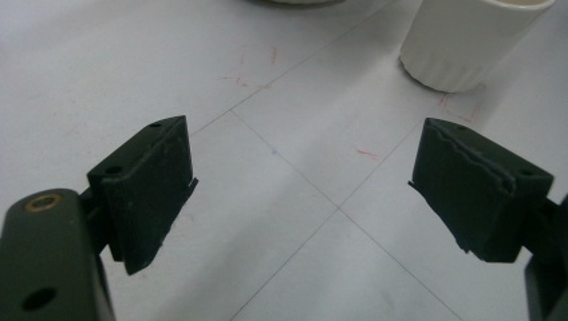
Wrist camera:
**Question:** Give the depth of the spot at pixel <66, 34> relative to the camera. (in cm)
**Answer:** 21.2 centimeters

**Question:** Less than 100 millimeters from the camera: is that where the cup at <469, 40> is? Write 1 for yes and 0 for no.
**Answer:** 0

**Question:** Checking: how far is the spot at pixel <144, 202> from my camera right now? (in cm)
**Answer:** 7.4 centimeters

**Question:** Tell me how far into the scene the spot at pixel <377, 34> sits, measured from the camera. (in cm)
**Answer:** 24.0 centimeters

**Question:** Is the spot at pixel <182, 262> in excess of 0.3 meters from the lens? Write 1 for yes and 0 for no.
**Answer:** 0

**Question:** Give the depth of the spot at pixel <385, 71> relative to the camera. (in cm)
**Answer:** 21.9 centimeters

